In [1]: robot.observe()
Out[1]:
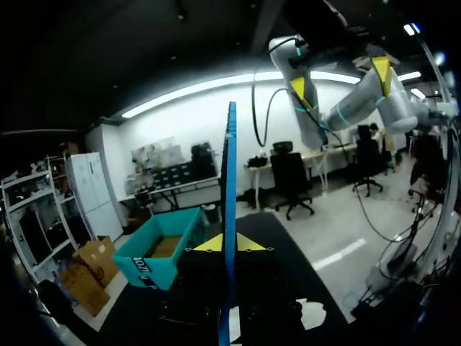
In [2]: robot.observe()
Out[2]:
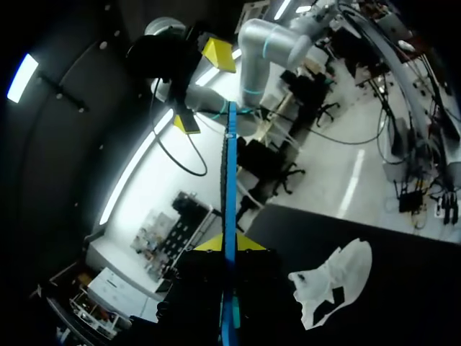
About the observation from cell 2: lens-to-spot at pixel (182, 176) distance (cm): 299
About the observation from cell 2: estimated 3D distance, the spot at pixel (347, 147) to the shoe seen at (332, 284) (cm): 185
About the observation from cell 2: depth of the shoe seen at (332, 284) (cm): 19
